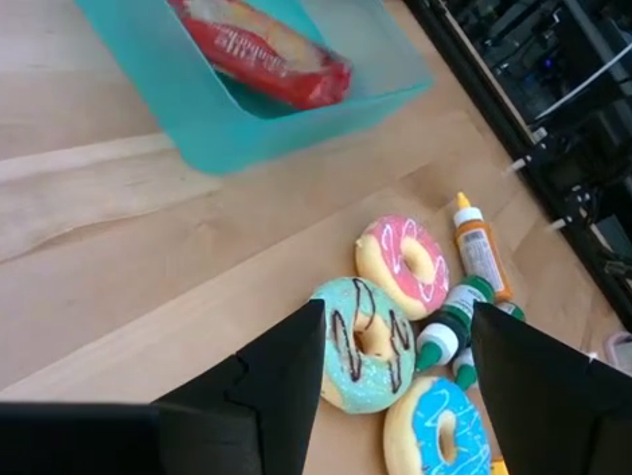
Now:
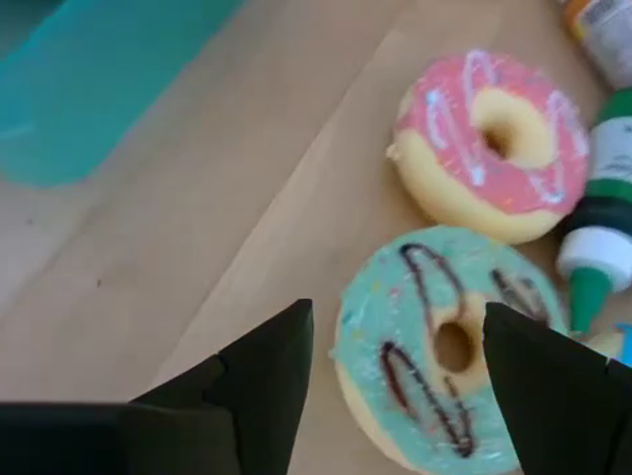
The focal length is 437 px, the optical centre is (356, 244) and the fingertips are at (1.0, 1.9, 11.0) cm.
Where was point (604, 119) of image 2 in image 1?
[460, 283]
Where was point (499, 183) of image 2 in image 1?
[404, 278]
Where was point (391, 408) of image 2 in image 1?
[329, 338]
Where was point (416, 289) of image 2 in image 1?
[356, 297]
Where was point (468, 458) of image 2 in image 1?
[354, 382]
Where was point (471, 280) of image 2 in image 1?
[380, 308]
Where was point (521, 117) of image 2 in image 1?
[422, 257]
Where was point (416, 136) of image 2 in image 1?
[374, 239]
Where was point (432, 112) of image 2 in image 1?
[385, 232]
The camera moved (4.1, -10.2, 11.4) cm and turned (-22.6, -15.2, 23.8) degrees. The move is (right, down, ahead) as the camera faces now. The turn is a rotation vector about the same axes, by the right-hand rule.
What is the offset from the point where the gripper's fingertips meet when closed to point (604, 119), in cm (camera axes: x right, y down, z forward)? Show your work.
In image 1: (460, 283)
Lens distortion: small
With the camera's turn undone = (460, 283) rotated by (22.6, 15.2, -23.8) degrees = (573, 22)
Shift in y = 22 - 119 = -97 px
Pixels from centre = 22 - 244 = -222 px
Depth = (focal length · move down - pixels from centre · move ahead) / shift = (437 · (-10.2) - (-222) · 11.4) / (-97) = (-4457.4 - (-2530.8)) / (-97) = -1926.6 / (-97) = 19.9 cm
Right of the camera ≈ 11.4 cm
Down from the camera ≈ -5.8 cm
From the fingertips = (right, down, depth) - fingertips = (11.4, -5.8, 19.9) - (1.0, 1.9, 11.0) = (10.4, -7.7, 8.9) cm
Between the fingers? no
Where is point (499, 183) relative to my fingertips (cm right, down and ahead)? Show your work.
In image 1: (404, 278)
Lens distortion: small
With the camera's turn undone = (404, 278) rotated by (22.6, 15.2, -23.8) degrees = (505, 48)
Shift in y = 48 - 183 = -135 px
Pixels from centre = 48 - 244 = -196 px
Depth = (focal length · move down - pixels from centre · move ahead) / shift = (437 · (-10.2) - (-196) · 11.4) / (-135) = (-4457.4 - (-2234.4)) / (-135) = -2223 / (-135) = 16.5 cm
Right of the camera = (x - centre x) · depth / focal length = (499 - 356) · 16.5 / 437 = 5.4 cm
Down from the camera = (y - centre y) · depth / focal length = (183 - 244) · 16.5 / 437 = -2.3 cm
From the fingertips = (right, down, depth) - fingertips = (5.4, -2.3, 16.5) - (1.0, 1.9, 11.0) = (4.4, -4.2, 5.5) cm
Between the fingers? no
